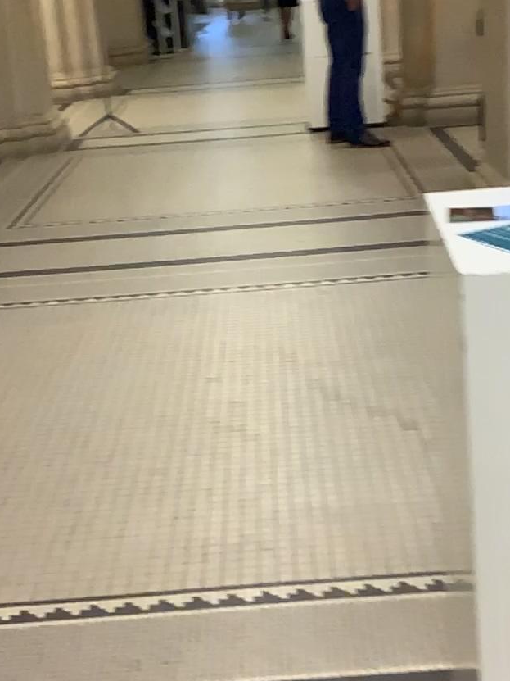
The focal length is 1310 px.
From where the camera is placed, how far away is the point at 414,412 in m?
4.05

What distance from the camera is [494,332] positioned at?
1.74 meters

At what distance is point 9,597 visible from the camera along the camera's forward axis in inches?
122

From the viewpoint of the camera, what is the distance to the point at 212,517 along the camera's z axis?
11.3 feet

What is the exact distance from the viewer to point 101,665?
2784 millimetres

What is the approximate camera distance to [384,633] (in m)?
2.80

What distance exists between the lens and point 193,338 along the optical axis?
4917 mm
